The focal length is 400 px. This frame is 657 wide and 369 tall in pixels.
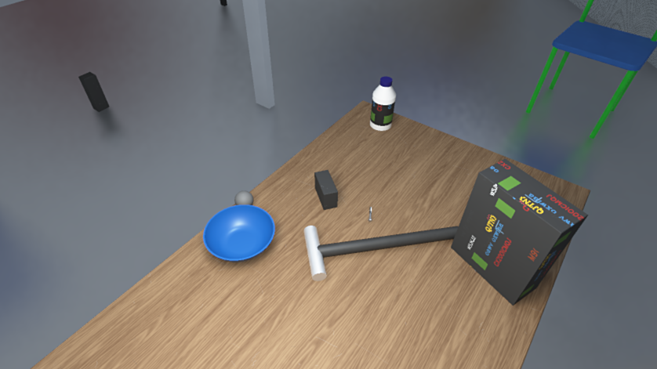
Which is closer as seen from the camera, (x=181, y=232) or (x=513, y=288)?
(x=513, y=288)

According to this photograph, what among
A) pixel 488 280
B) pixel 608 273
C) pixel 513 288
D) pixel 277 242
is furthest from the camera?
pixel 608 273

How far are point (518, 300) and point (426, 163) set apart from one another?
38.0 cm

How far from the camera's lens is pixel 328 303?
0.701 m

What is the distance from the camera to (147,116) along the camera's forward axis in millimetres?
2474

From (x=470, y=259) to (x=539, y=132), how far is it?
1.976 metres

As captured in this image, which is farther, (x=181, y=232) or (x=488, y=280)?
(x=181, y=232)

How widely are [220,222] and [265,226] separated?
0.296 feet

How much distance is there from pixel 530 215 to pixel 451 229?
207 millimetres

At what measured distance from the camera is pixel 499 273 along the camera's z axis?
0.699m

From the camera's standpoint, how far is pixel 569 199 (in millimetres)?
889

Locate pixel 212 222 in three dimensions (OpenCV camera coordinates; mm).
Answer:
(-229, 76, 783)

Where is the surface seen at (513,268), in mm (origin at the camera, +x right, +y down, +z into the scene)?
(304, 138, 667)

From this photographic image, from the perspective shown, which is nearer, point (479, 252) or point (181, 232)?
point (479, 252)

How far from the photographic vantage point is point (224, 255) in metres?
0.759

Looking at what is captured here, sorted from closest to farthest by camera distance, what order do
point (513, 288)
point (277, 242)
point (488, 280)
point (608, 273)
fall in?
point (513, 288) → point (488, 280) → point (277, 242) → point (608, 273)

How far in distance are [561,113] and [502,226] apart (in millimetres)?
2286

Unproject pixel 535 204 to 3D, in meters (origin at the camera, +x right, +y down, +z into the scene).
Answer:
(0.306, 0.029, 0.600)

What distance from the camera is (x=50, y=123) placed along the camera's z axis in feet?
7.910

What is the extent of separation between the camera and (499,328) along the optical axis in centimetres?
67.3

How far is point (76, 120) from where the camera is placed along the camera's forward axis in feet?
7.995

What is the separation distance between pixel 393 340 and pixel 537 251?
0.263 metres

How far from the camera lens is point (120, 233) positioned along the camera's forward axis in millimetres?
1818
